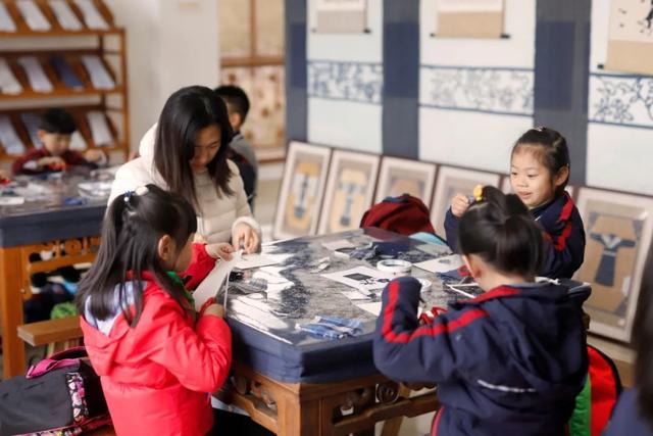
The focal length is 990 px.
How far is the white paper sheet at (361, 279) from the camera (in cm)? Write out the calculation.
Endpoints: (322, 274), (393, 277)
Real size ≈ 21.8 cm
Size in the image = √((393 - 322)² + (277 - 274)²) = 71 px
Depth = focal length × real size / size in the image = 990 × 21.8 / 71 = 304.0 cm
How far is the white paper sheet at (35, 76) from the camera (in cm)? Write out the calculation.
Endpoints: (25, 56), (45, 93)
Real size ≈ 31.0 cm
Size in the image = √((45 - 25)² + (93 - 56)²) = 42 px
Depth = focal length × real size / size in the image = 990 × 31.0 / 42 = 730.7 cm
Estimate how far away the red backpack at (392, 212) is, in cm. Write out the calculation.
Endpoints: (360, 224), (432, 224)
Real size ≈ 28.6 cm
Size in the image = 432 - 360 = 72 px
Depth = focal length × real size / size in the image = 990 × 28.6 / 72 = 393.2 cm
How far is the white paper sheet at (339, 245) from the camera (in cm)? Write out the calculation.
Endpoints: (324, 247), (352, 243)
Real size ≈ 10.1 cm
Size in the image = √((352 - 324)² + (247 - 243)²) = 28 px
Depth = focal length × real size / size in the image = 990 × 10.1 / 28 = 357.1 cm
